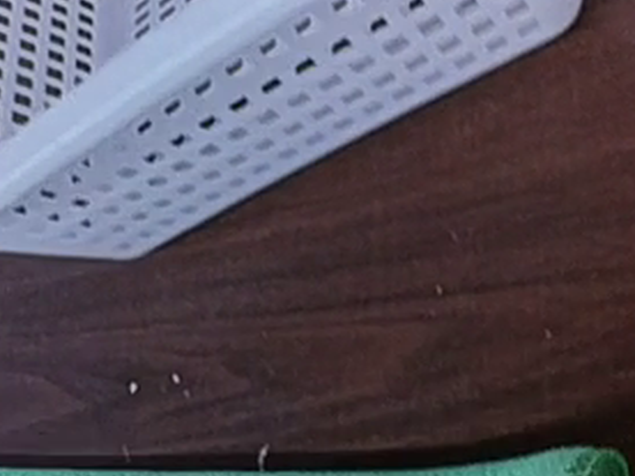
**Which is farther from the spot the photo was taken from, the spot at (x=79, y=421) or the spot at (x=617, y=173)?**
the spot at (x=79, y=421)

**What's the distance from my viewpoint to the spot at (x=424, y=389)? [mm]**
around 212 mm

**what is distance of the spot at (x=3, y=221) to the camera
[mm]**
around 212 mm

